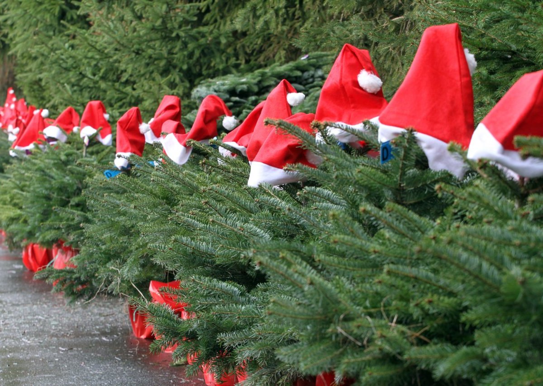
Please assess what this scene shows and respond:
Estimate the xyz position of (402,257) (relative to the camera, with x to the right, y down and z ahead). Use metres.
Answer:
(0.38, 0.19, 3.62)

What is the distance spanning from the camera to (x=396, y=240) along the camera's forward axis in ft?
12.2

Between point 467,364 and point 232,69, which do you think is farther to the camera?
point 232,69

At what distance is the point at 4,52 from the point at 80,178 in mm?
23861

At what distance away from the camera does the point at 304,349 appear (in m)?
3.78

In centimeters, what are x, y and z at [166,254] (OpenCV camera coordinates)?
(-52, 31, 633)

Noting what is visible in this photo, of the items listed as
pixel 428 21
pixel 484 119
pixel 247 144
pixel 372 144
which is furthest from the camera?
pixel 247 144

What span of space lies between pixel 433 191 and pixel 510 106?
55 centimetres

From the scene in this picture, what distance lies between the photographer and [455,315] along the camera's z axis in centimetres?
341

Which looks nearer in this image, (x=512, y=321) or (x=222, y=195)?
(x=512, y=321)

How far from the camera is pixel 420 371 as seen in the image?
3.56 m

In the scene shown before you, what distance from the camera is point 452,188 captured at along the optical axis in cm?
394

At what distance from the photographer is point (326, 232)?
445 centimetres

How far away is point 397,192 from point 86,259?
20.6 ft

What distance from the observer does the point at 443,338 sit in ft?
11.4

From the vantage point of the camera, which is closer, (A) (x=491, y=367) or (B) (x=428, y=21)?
(A) (x=491, y=367)

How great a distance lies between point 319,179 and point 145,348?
5.63 metres

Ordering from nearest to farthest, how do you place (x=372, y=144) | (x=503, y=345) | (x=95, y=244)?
(x=503, y=345), (x=372, y=144), (x=95, y=244)

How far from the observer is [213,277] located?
6289 mm

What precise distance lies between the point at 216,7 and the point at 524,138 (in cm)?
1450

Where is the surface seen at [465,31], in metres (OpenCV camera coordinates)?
(1.00, -0.83, 6.51)

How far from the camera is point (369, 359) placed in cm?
345

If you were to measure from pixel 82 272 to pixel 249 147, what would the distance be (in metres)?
3.95
